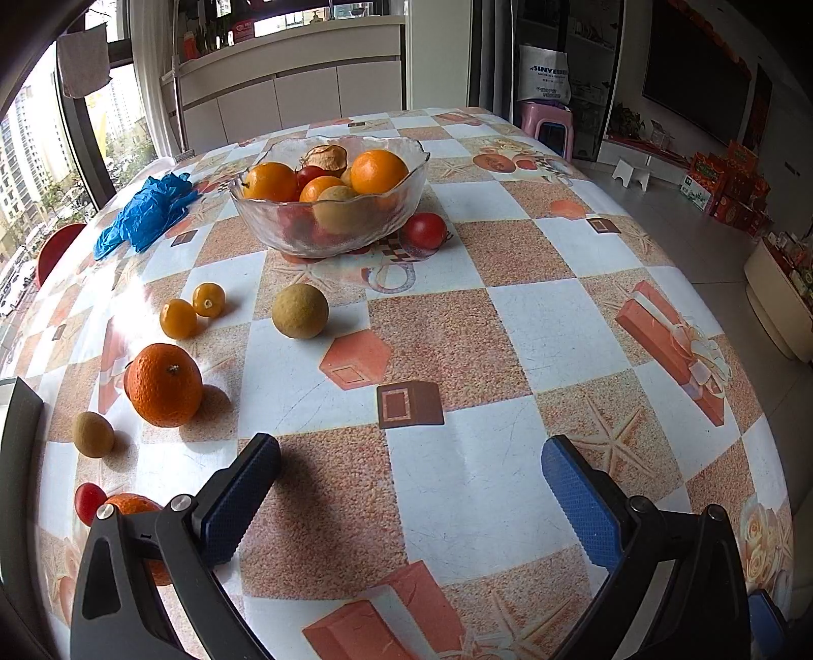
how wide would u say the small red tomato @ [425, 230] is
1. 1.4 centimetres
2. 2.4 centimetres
2.
